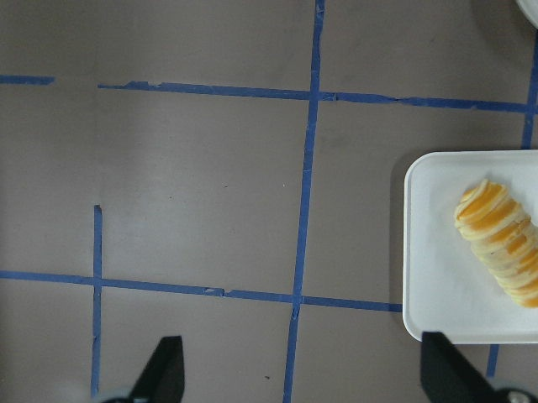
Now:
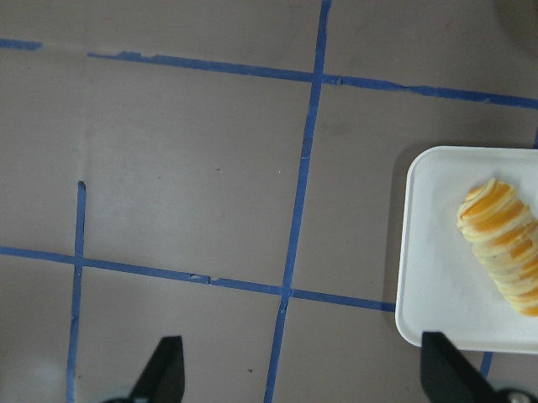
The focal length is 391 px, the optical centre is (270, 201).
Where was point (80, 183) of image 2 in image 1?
[96, 207]
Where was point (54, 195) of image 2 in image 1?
[71, 220]
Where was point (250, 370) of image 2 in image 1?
[267, 377]
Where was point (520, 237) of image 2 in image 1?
[515, 233]
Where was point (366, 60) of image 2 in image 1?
[359, 76]
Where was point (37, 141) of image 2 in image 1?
[53, 170]
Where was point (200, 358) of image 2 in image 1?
[218, 368]
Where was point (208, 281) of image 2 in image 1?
[222, 294]
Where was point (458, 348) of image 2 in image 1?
[462, 344]
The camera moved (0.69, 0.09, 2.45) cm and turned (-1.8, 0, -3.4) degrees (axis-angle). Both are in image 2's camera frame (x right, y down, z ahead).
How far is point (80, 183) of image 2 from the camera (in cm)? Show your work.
Match in image 1: (96, 207)
Lens distortion: small
Without the rotation = (96, 207) rotated by (1.8, 0, 3.4) degrees = (96, 184)
Shift in x = 96 − 80 = 16 px
Pixels from centre = 96 − 270 = -174 px
Depth = (focal length × move right − pixels from centre × move ahead) / shift = (391 × 0.69 − (-174) × 2.45) / 16 = (269.79 − (-426.3)) / 16 = 696.09 / 16 = 43.5 cm
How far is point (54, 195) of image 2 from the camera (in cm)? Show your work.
Match in image 1: (71, 220)
Lens distortion: small
Without the rotation = (71, 220) rotated by (1.8, 0, 3.4) degrees = (71, 196)
Shift in x = 71 − 54 = 17 px
Pixels from centre = 71 − 270 = -199 px
Depth = (focal length × move right − pixels from centre × move ahead) / shift = (391 × 0.69 − (-199) × 2.45) / 17 = (269.79 − (-487.55)) / 17 = 757.34 / 17 = 44.5 cm
